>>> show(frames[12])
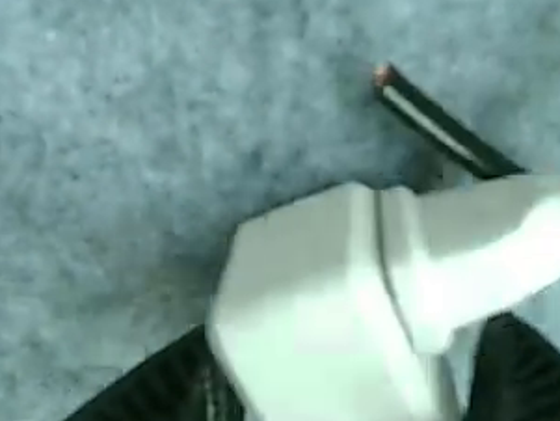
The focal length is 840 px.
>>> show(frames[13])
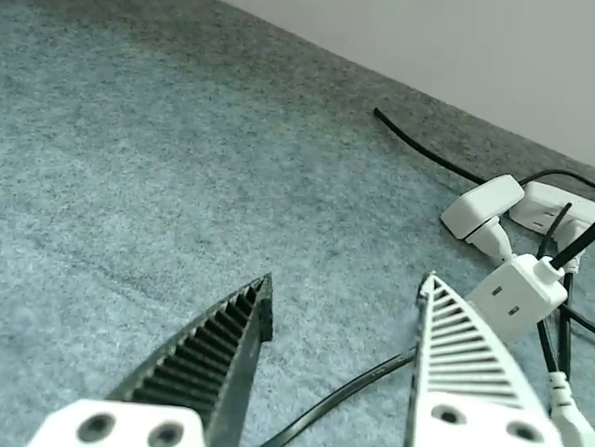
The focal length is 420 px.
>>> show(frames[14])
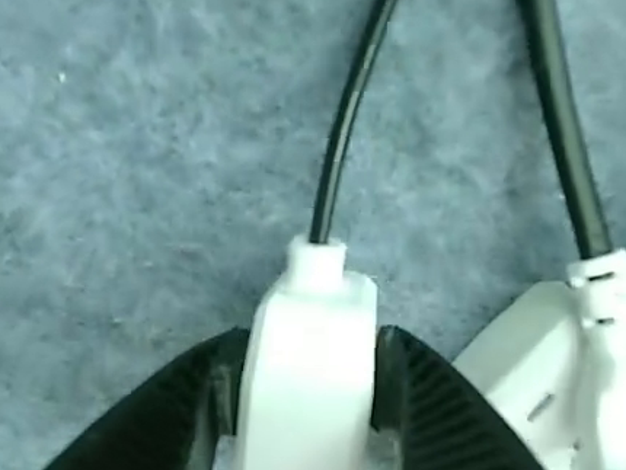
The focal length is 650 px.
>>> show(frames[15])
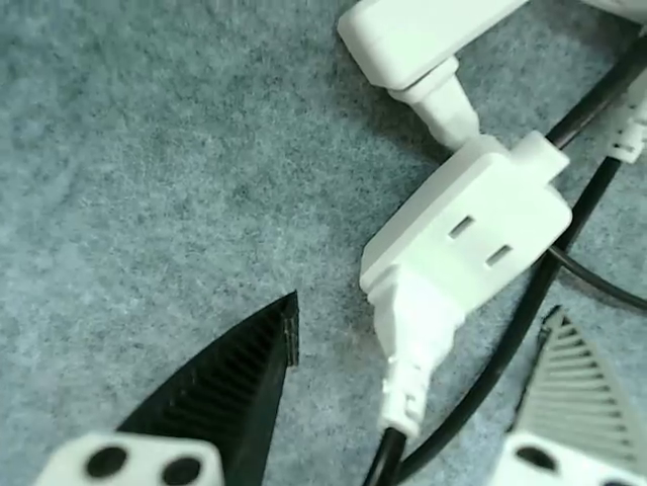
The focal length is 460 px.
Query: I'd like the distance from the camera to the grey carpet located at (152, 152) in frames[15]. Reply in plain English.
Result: The estimated depth of the grey carpet located at (152, 152) in frames[15] from the camera is 0.123 m.
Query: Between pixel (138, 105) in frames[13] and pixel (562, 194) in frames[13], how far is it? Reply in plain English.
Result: The direct distance between pixel (562, 194) in frames[13] and pixel (138, 105) in frames[13] works out to 0.299 m.
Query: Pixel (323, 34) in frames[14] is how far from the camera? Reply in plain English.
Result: Pixel (323, 34) in frames[14] is at a depth of 0.114 m.
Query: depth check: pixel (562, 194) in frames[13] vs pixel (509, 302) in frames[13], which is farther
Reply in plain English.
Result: As for pixel (562, 194) in frames[13] and pixel (509, 302) in frames[13], the farther away is pixel (562, 194) in frames[13].
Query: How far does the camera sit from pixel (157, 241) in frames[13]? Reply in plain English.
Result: The photo places pixel (157, 241) in frames[13] at a depth of 0.226 m.
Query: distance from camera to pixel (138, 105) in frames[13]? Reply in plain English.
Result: Seen from the camera, pixel (138, 105) in frames[13] lies at a depth of 0.289 m.
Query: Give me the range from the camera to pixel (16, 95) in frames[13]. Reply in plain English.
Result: Relative to the camera, pixel (16, 95) in frames[13] sits at a depth of 0.267 m.
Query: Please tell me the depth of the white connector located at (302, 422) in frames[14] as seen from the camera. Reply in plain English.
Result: The depth of the white connector located at (302, 422) in frames[14] is 0.109 m.
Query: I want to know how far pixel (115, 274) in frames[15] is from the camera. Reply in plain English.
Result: Along the camera's viewing axis, pixel (115, 274) in frames[15] is 0.128 m out.
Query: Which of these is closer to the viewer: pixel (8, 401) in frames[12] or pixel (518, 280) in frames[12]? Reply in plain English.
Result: Of pixel (8, 401) in frames[12] and pixel (518, 280) in frames[12], the camera is closer to pixel (518, 280) in frames[12].
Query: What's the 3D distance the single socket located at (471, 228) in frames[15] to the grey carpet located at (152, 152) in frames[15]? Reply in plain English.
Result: The actual distance between the single socket located at (471, 228) in frames[15] and the grey carpet located at (152, 152) in frames[15] is close to 0.085 m.
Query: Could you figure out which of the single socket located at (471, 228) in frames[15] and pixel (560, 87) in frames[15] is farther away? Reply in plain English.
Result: Ranking the single socket located at (471, 228) in frames[15] and pixel (560, 87) in frames[15] by depth, the farther comes out as pixel (560, 87) in frames[15].
